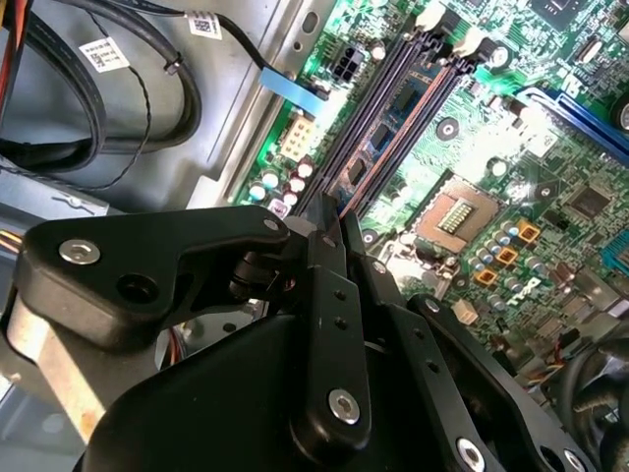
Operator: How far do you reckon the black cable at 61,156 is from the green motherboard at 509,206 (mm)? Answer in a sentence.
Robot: The segment joining the black cable at 61,156 and the green motherboard at 509,206 has a length of 240mm.
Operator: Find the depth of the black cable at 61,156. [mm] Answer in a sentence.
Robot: Relative to the camera, the black cable at 61,156 sits at a depth of 183mm.
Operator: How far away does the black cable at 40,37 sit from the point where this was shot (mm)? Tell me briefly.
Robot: The depth at the black cable at 40,37 is 147mm.
